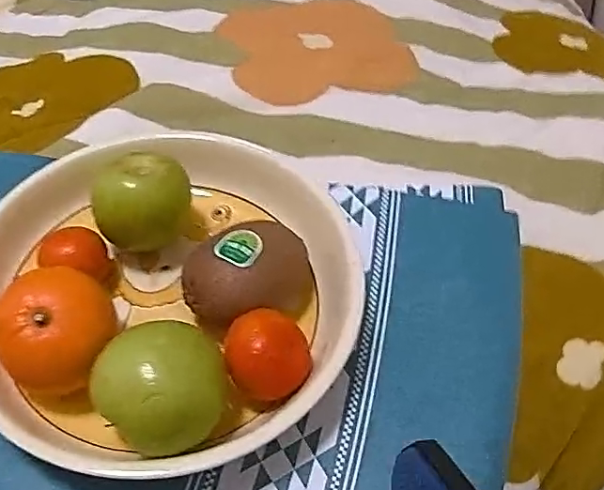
the kiwi located at (x=246, y=272) or point (x=324, y=129) in front	The kiwi located at (x=246, y=272)
depth margin point (x=516, y=189) over point (x=83, y=214)	30 cm
lens-to-point (x=592, y=50) distance	80 cm
point (x=585, y=265) observed depth	54 cm
depth of point (x=536, y=123)	68 cm
point (x=440, y=29) camera range	84 cm
